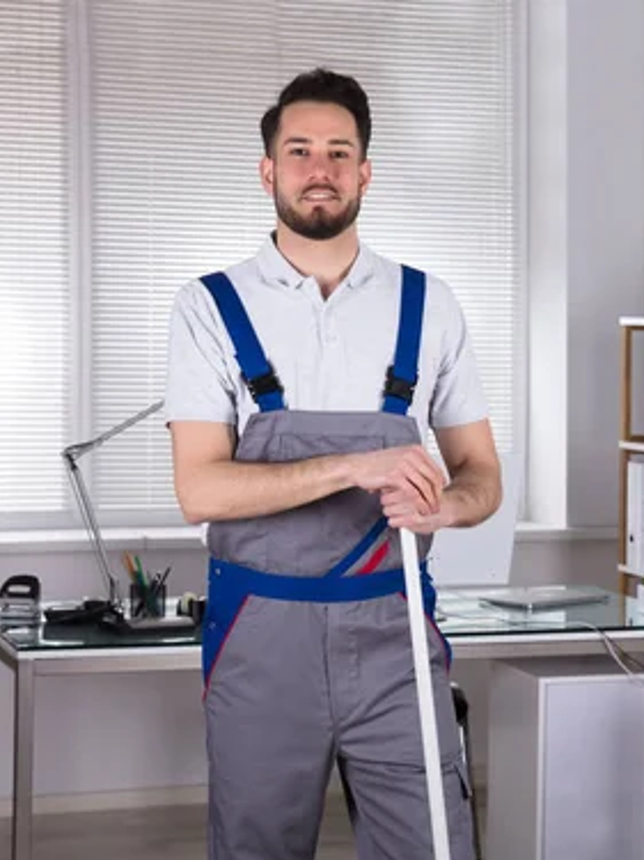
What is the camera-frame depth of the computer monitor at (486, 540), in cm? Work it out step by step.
Edges: (501, 451), (483, 586)
Physical size across the line of sight ≈ 34.3 cm
Size in the image = sqrt((501 - 483)^2 + (586 - 451)^2) = 136 px
Focal length ≈ 2000 px
Depth = focal length * physical size / size in the image = 2000 * 34.3 / 136 = 504.4 cm
